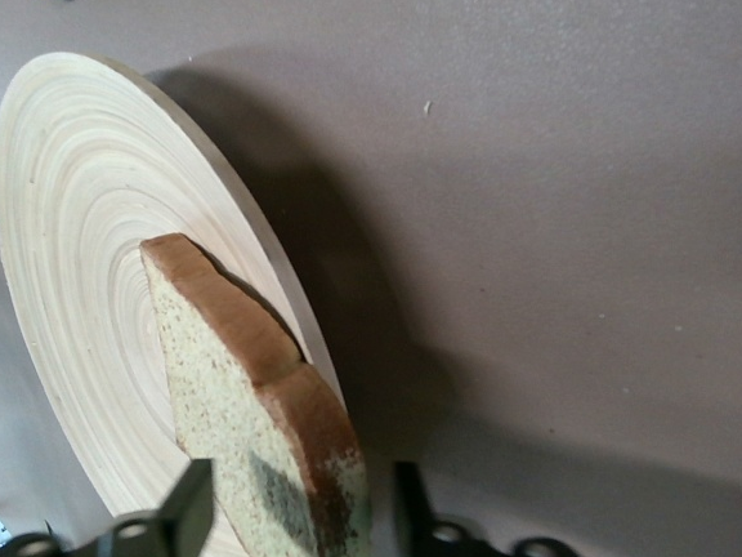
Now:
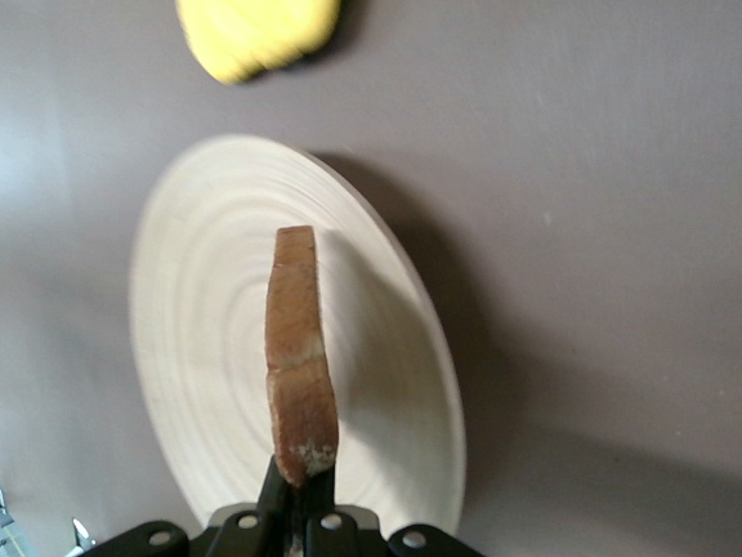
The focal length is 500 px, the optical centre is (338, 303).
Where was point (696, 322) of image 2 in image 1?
[646, 229]
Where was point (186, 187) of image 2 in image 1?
[20, 139]
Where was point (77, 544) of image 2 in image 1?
hidden
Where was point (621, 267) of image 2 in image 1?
[536, 161]
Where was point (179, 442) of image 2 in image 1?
[91, 444]
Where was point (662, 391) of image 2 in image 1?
[609, 334]
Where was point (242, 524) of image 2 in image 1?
on the gripper
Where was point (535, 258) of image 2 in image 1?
[424, 166]
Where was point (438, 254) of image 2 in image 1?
[312, 181]
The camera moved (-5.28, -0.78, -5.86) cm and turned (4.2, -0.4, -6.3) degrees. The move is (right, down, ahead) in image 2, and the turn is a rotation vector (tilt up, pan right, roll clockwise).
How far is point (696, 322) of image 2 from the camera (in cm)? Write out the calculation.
In image 1: (646, 229)
Lens distortion: small
With the camera's turn undone = (646, 229) rotated by (-4.2, 0.4, 6.3) degrees = (653, 300)
Parallax in x = 653 - 696 = -43 px
Pixels from centre = 653 - 338 = 315 px
Depth = (focal length * move right - pixels from centre * move ahead) / parallax = (500 * (-5.28) - 315 * (-5.86)) / (-43) = (-2640 - (-1845.9)) / (-43) = -794.1 / (-43) = 18.5 cm
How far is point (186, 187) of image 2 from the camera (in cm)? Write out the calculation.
In image 1: (20, 139)
Lens distortion: small
With the camera's turn undone = (20, 139) rotated by (-4.2, 0.4, 6.3) degrees = (50, 147)
Parallax in x = 50 - 186 = -136 px
Pixels from centre = 50 - 338 = -288 px
Depth = (focal length * move right - pixels from centre * move ahead) / parallax = (500 * (-5.28) - (-288) * (-5.86)) / (-136) = (-2640 - 1687.68) / (-136) = -4327.68 / (-136) = 31.8 cm
